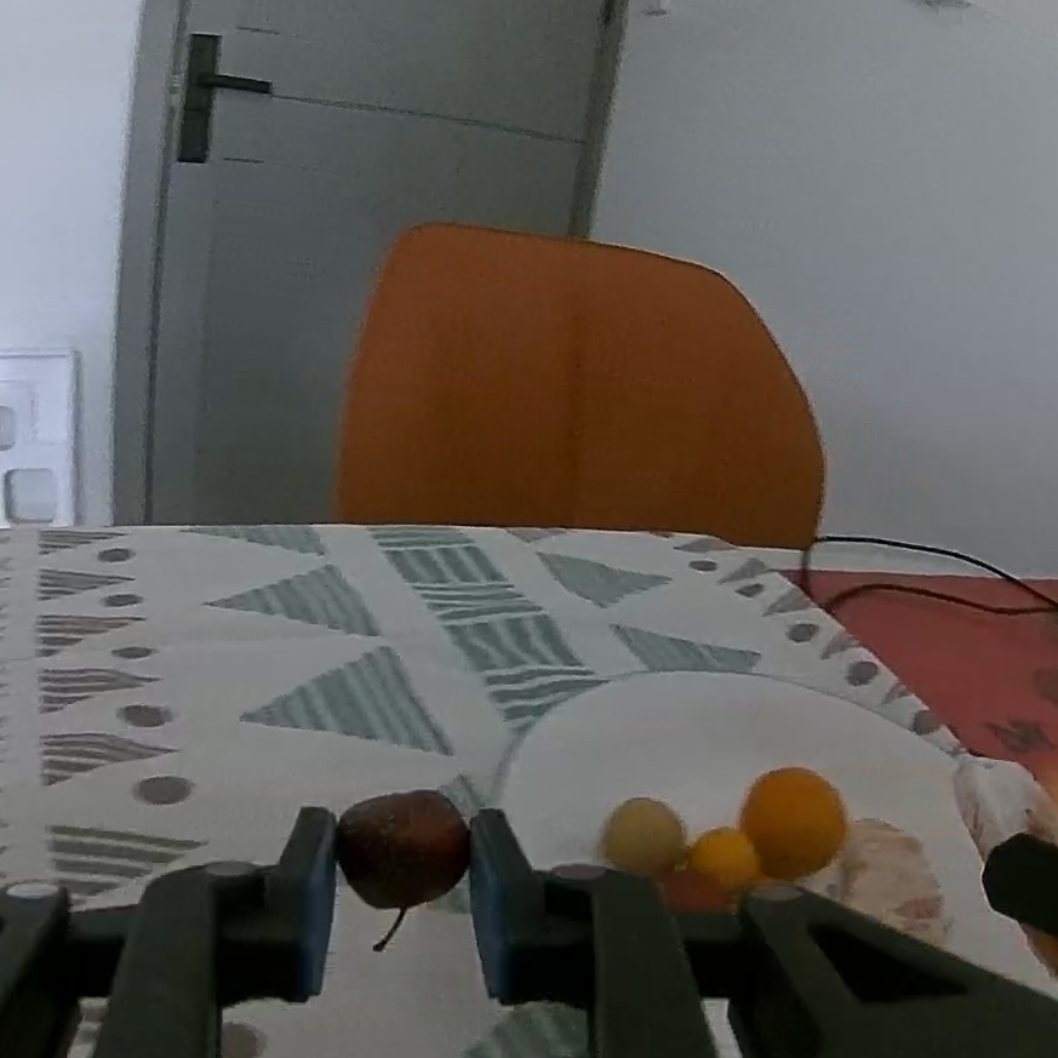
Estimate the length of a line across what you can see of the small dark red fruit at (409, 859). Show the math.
Actual span: about 1.9 cm
Edges: (382, 796), (428, 901)
Apparent span = sqrt((428 - 382)^2 + (901 - 796)^2) = 115 px
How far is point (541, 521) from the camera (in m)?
0.792
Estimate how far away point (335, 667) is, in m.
0.376
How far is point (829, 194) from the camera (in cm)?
105.3
